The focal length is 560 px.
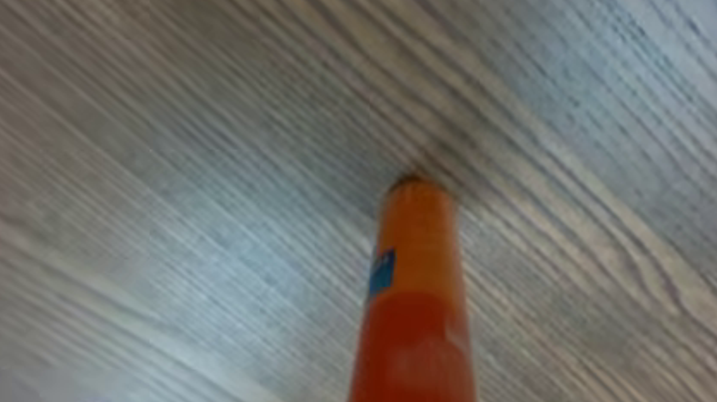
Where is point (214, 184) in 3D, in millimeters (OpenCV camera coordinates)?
(-53, -6, 207)

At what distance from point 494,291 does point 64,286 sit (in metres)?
0.18

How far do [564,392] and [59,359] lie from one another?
223 millimetres

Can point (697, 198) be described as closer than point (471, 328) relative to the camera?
Yes

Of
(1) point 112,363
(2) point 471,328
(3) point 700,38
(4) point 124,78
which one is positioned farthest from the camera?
(1) point 112,363

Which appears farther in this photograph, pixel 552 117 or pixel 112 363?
pixel 112 363

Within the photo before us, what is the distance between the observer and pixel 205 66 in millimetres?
191

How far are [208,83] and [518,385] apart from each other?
0.17 metres

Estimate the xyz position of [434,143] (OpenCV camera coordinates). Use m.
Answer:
(0.026, -0.019, 0.192)

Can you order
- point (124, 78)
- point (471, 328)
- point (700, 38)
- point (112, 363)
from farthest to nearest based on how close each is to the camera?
point (112, 363), point (471, 328), point (124, 78), point (700, 38)

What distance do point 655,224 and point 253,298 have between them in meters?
0.15

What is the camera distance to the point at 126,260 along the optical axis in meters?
0.23

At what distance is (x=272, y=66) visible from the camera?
7.40 inches

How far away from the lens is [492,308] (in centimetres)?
21.4

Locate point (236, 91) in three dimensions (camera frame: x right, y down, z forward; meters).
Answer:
(-0.041, -0.037, 0.193)

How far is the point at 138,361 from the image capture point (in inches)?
9.65

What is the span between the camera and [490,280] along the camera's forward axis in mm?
210

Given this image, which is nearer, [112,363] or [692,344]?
[692,344]

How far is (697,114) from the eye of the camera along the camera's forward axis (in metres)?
0.18

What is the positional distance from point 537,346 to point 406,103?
110 mm

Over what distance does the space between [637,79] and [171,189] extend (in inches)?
6.48

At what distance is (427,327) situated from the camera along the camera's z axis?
4.82 inches

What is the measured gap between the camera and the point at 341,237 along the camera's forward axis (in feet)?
0.69
